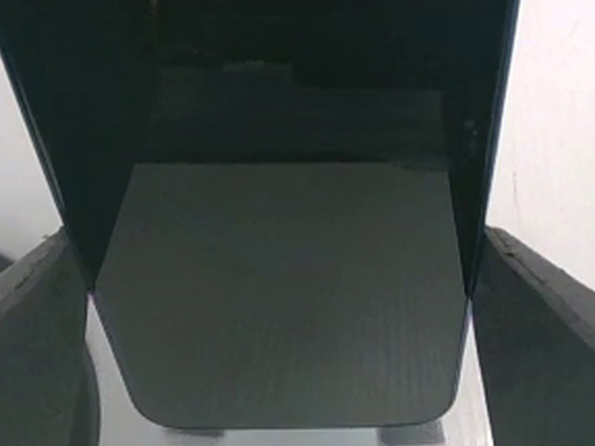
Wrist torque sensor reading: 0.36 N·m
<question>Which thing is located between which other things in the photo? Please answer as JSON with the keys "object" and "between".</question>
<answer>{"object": "dark panel", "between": "gripper fingers"}</answer>
<question>How much further from the camera does pixel <280, 328> appear to be than the point at <245, 40>? [m]</question>
<answer>0.045 m</answer>
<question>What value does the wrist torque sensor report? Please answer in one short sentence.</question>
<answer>The wrist torque sensor reports 0.36 N·m.</answer>
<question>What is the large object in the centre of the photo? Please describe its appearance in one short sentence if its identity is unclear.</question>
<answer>It is a dark, smooth panel with a dark grey lower area and a black upper area.</answer>
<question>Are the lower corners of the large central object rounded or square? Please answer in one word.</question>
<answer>Rounded</answer>
